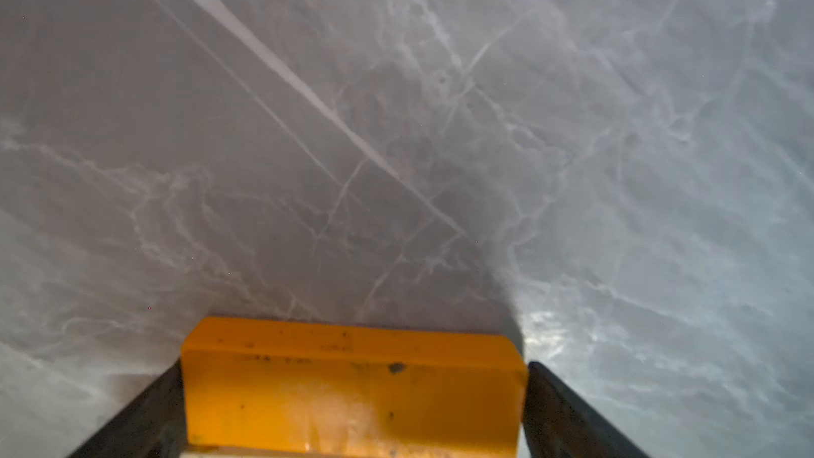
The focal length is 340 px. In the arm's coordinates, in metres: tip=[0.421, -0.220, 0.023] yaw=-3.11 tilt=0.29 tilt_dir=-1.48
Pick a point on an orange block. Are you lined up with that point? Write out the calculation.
Orange block: pixel (351, 397)
Spot straight below the gripper: (359, 382)
Offset right in the picture ≈ -0.002 m
Offset up in the picture ≈ 0.004 m
Picture right, in the arm's axes = (cos(yaw), sin(yaw)) = (cos(-3.11), sin(-3.11)) = (-1.000, -0.032)
Picture up, in the arm's axes = (-sin(yaw), cos(yaw)) = (0.032, -1.000)
Move = offset right * picture right + offset up * picture up = -0.002 * (-1.000, -0.032) + 0.004 * (0.032, -1.000) = (0.002, -0.004) m
Goal = tip + move = (0.421, -0.220) + (0.002, -0.004) = (0.423, -0.224) m
Distance to move = sqrt(0.002^2 + (-0.004)^2) = 0.004 m
Lined up (within 0.02 m)? 0.004 < 0.02, so yes
